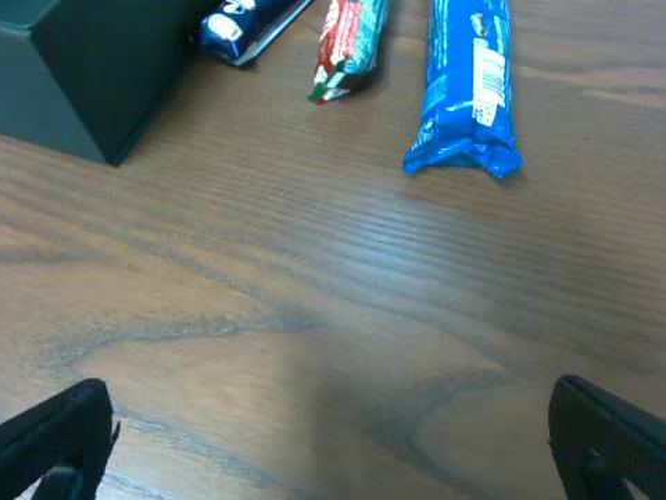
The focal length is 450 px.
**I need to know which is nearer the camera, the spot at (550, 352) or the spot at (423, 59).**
The spot at (550, 352) is nearer the lens.

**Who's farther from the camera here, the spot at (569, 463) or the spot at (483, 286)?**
I'd go with the spot at (483, 286).

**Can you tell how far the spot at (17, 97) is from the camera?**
19.0 cm.

